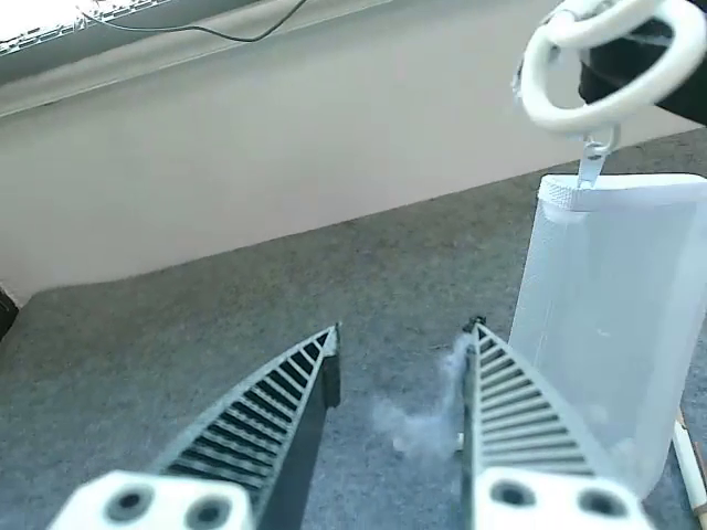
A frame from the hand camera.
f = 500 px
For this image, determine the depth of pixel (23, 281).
62cm.
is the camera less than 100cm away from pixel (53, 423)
Yep.
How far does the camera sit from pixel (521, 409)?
9cm.
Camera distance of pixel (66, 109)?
50cm.
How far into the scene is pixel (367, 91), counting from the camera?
53cm.
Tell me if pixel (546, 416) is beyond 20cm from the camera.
Nope.
